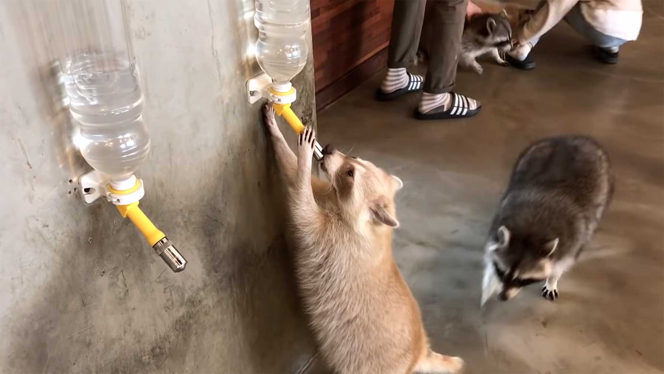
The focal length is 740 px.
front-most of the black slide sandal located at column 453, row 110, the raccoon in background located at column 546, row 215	raccoon in background
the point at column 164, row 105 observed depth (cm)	129.7
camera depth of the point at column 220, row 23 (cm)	133.3
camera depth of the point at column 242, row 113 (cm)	142.4
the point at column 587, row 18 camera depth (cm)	294.8
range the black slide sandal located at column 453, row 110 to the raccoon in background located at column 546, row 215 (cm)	78.9
